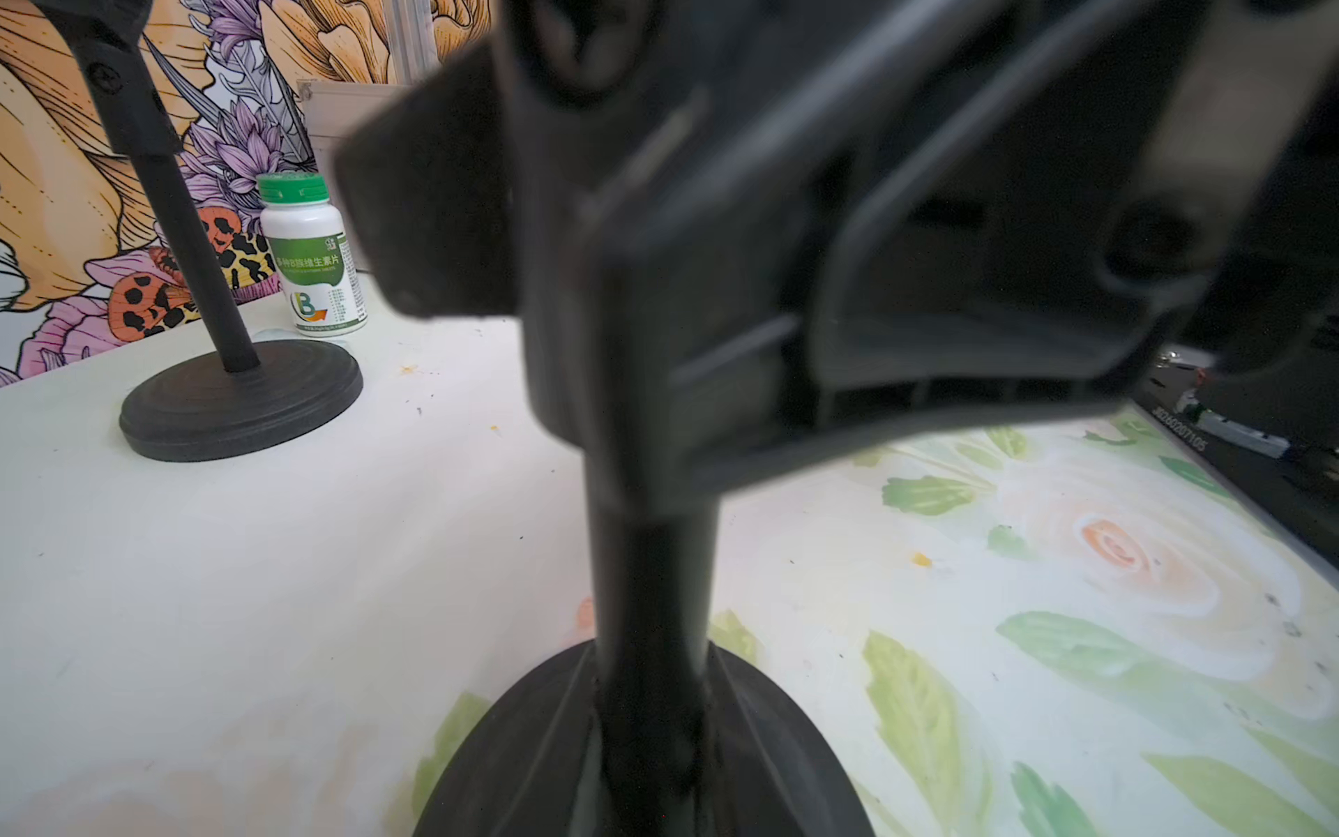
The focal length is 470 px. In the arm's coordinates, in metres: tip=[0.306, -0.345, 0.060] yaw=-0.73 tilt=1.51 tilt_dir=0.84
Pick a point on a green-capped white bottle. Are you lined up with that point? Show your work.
Green-capped white bottle: at (307, 262)
Going straight down, the gripper lands at: (642, 820)
Offset right in the picture ~ -0.259 m
Offset up in the picture ~ 0.294 m
Picture right, in the arm's axes = (cos(yaw), sin(yaw)) = (cos(-0.73), sin(-0.73)) = (0.745, -0.667)
Picture up, in the arm's axes = (-sin(yaw), cos(yaw)) = (0.667, 0.745)
Move = offset right * picture right + offset up * picture up = -0.259 * (0.745, -0.667) + 0.294 * (0.667, 0.745) = (0.003, 0.392) m
Target = tip + move = (0.306, -0.345) + (0.003, 0.392) = (0.309, 0.047) m
Distance to move = sqrt(0.003**2 + 0.392**2) = 0.392 m
Lined up (within 0.02 m)? 0.392 >= 0.02, so no
